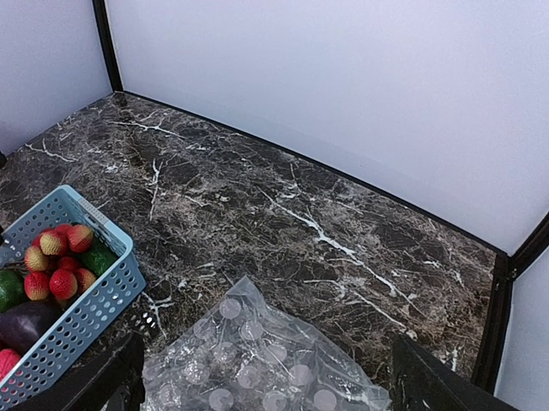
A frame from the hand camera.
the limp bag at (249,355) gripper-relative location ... 2.1 centimetres to the left, 19.4 centimetres down, 13.7 centimetres forward.
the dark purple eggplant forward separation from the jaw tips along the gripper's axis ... 9.3 centimetres.
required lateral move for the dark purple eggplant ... Left.
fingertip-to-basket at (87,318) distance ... 27.7 centimetres.
